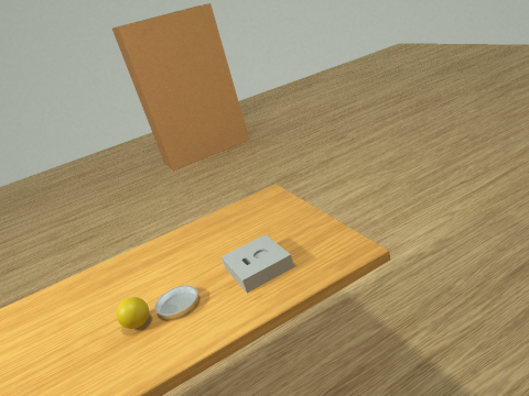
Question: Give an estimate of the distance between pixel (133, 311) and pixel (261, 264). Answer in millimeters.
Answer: Approximately 287 millimetres

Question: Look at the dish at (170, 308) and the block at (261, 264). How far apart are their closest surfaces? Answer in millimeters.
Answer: Approximately 88 millimetres

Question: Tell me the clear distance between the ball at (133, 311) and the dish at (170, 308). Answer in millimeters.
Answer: Approximately 13 millimetres

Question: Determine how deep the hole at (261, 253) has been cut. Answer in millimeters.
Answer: Approximately 7 millimetres

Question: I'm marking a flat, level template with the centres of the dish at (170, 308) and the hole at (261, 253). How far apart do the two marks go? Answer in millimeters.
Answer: Approximately 215 millimetres

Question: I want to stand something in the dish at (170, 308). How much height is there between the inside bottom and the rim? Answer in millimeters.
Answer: Approximately 14 millimetres

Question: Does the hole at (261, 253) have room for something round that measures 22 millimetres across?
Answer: Yep

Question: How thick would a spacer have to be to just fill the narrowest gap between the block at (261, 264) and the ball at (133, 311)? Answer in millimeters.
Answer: Approximately 196 millimetres

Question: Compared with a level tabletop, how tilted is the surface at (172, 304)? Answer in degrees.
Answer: Approximately 1°

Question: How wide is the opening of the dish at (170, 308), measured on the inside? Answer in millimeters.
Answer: Approximately 89 millimetres

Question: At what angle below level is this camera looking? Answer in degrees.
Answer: Approximately 26°

